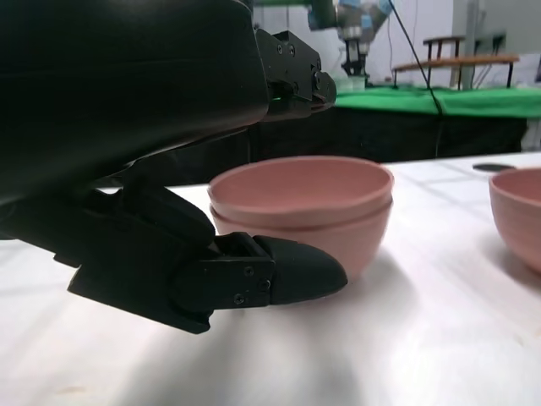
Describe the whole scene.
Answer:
A black robotic gripper reaches in from the left over a white tabletop, close to two stacked pink bowls. Another pink bowl is partly visible at the right edge. In the blurry background are a green cloth over a dark-sided surface, some wooden furniture and what looks like other robotic equipment.
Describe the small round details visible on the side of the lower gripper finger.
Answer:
Small screw heads
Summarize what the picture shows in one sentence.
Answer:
A black gripper is next to a stack of pink bowls on a white table, with another pink bowl to the right and a green-covered surface in the background.
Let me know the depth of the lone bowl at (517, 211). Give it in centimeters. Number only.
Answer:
21
